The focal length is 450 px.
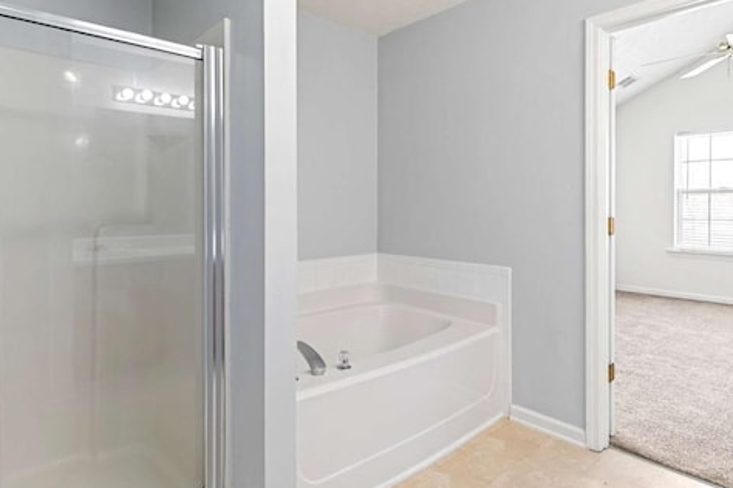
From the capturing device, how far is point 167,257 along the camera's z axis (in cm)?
159

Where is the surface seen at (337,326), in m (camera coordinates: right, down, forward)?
(-0.19, 0.51, 2.87)

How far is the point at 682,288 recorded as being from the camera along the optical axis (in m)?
5.66

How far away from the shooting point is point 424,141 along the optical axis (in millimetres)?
2918

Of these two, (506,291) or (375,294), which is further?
(375,294)

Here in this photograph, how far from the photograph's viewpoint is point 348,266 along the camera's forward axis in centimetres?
314

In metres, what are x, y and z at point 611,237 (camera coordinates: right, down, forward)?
(1.17, -0.04, 2.24)

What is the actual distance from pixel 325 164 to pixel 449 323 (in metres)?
1.27

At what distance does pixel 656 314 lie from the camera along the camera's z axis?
16.2 feet

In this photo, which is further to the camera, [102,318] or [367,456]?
[367,456]

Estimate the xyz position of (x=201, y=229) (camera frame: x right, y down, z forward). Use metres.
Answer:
(-0.59, -0.06, 1.58)

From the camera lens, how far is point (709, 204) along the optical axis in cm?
555

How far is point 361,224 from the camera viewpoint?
10.5 ft

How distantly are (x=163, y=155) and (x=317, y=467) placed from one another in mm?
1274

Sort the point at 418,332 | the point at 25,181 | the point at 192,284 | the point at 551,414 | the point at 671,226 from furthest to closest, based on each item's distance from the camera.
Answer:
the point at 671,226, the point at 418,332, the point at 551,414, the point at 192,284, the point at 25,181

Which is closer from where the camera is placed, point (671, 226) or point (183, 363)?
point (183, 363)

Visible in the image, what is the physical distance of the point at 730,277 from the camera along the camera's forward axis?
5.33 metres

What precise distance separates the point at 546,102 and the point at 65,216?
2193 mm

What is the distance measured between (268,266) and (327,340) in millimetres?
1459

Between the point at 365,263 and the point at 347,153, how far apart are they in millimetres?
786

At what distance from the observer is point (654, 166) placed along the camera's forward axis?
19.0 feet

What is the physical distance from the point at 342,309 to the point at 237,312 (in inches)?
54.3

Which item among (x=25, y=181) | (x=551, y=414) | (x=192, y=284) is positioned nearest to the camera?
(x=25, y=181)
